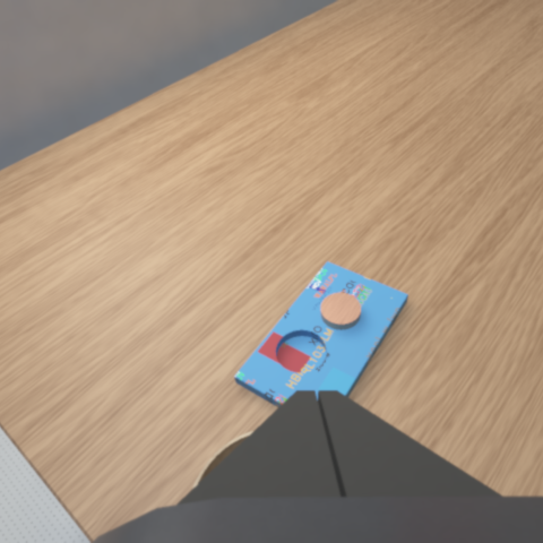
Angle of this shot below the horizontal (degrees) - 46 deg
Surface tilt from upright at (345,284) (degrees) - 90 deg
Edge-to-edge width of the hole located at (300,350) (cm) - 3.8 centimeters
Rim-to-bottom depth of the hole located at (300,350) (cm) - 0.8 centimeters
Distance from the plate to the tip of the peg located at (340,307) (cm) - 0.8 centimeters
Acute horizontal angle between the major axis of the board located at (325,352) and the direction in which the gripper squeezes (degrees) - 56 deg
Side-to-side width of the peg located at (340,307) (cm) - 3.1 centimeters
